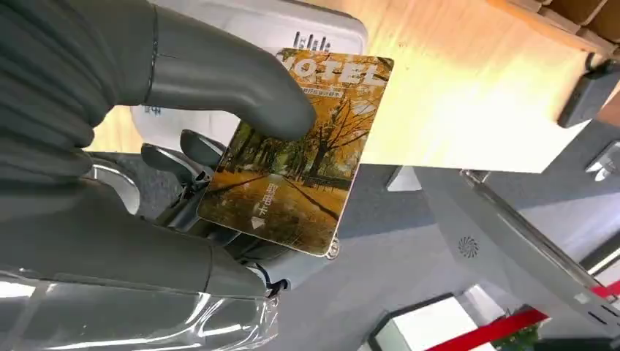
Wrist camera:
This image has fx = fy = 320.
shallower of the point at (321, 31) and the point at (512, 275):
the point at (321, 31)
the point at (559, 307) rearward offset from the point at (541, 15):
899 mm
depth excess of the point at (581, 323) over the point at (308, 42):
835 mm
measured depth of the point at (350, 49):
181 mm
